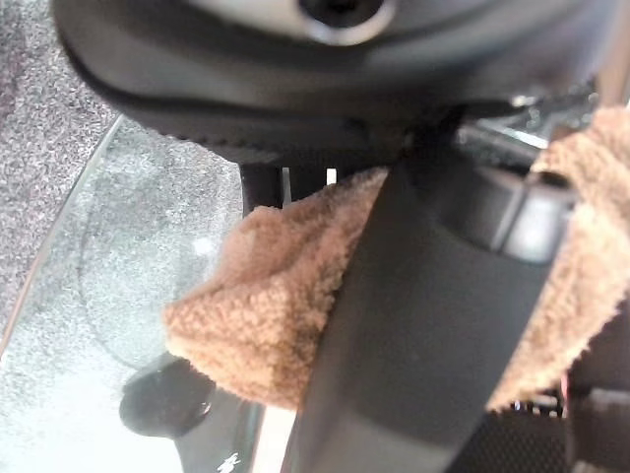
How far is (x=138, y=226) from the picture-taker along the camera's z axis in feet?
1.73

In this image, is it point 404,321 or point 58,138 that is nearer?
point 404,321

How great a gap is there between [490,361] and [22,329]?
65.5cm

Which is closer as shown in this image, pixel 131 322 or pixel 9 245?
pixel 9 245

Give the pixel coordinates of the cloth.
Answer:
(267, 306)

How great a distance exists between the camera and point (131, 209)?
1.677ft

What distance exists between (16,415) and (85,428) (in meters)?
0.12

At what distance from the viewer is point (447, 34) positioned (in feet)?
0.14

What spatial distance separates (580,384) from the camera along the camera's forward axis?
0.236 ft

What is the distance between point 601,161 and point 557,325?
1.49 inches

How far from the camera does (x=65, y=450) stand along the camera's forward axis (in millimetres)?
544

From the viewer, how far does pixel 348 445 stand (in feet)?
0.21

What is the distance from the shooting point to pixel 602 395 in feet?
0.23

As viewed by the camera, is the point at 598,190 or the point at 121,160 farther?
the point at 121,160

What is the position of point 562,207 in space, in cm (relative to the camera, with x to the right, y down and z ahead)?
(3.8, -0.7, 4.9)

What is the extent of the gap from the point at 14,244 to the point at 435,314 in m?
0.60

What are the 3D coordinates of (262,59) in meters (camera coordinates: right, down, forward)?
(-0.010, -0.028, 0.045)

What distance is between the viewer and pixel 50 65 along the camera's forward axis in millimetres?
392
